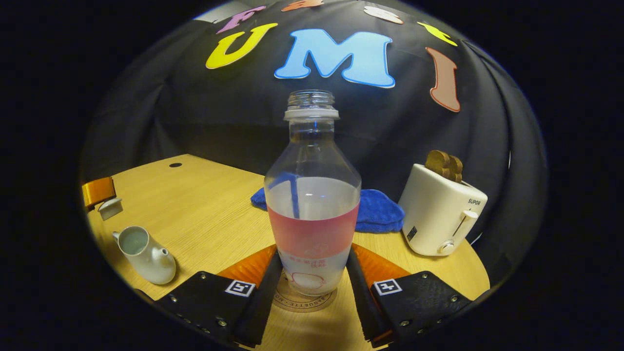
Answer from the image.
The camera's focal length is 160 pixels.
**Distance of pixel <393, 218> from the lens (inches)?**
about 11.3 in

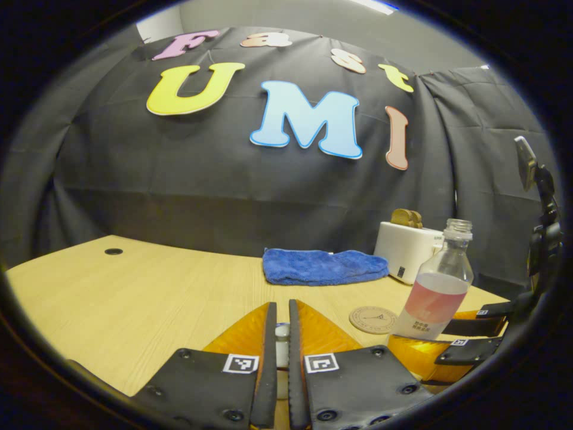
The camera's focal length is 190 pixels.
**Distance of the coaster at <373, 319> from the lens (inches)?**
about 9.9 in

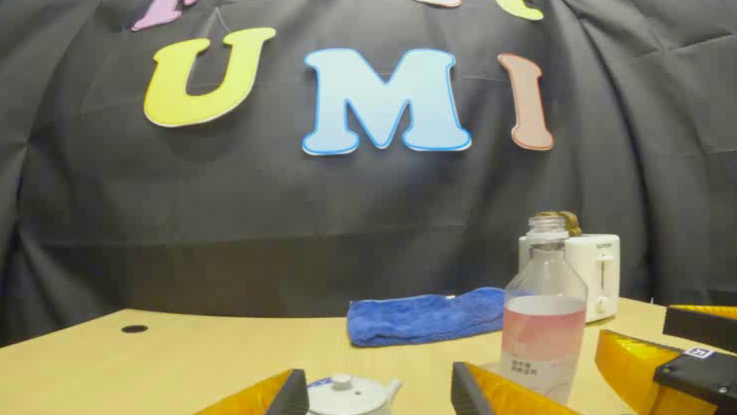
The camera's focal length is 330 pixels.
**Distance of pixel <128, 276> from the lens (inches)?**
about 24.6 in

